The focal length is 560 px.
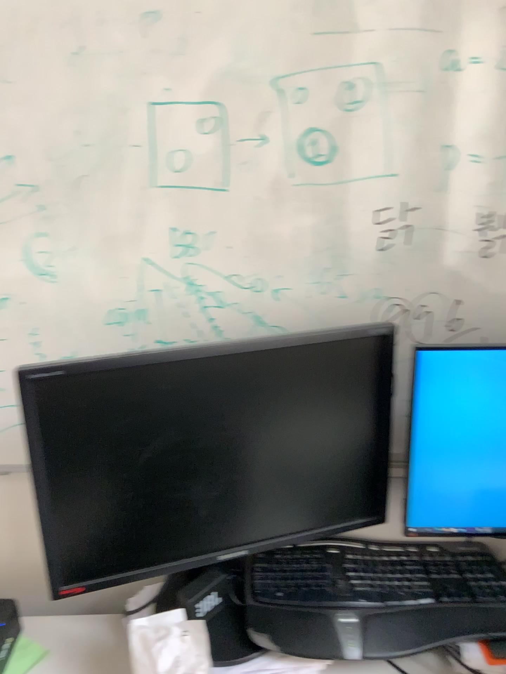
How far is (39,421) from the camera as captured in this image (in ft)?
2.46

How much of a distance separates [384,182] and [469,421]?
40 centimetres

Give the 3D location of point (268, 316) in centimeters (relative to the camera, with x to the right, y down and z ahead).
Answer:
(3, -2, 98)

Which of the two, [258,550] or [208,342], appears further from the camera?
[258,550]

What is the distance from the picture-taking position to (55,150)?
2.98 ft

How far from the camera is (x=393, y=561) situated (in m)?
1.05

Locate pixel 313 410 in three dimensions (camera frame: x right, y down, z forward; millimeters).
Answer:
(97, 128, 882)

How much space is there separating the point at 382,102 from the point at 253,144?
21cm

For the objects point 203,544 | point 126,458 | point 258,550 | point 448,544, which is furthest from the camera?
point 448,544

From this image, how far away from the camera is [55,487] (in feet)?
2.59

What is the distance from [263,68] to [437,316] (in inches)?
19.8

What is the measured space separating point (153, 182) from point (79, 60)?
21cm

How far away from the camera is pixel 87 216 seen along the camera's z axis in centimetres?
94

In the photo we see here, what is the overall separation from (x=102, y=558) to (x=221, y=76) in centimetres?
76

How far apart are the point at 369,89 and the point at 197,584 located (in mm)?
854

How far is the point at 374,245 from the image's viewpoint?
3.10 ft

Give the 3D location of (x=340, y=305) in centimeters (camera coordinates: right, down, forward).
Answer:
(15, -4, 98)

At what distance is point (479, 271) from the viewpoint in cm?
96

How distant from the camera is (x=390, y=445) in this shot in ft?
3.52

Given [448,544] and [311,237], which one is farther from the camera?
[448,544]

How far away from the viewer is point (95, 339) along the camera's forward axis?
1.00 m

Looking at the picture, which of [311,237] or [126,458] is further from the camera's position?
[311,237]

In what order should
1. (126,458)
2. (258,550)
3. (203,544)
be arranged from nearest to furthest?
(126,458)
(203,544)
(258,550)
